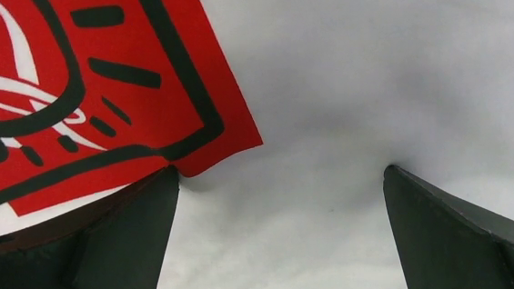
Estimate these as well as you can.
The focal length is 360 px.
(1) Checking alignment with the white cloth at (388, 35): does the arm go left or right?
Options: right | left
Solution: right
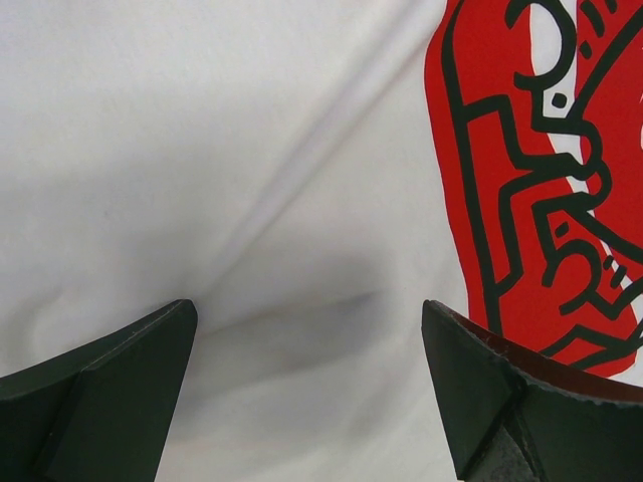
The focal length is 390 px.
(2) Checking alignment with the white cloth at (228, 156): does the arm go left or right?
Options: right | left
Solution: left
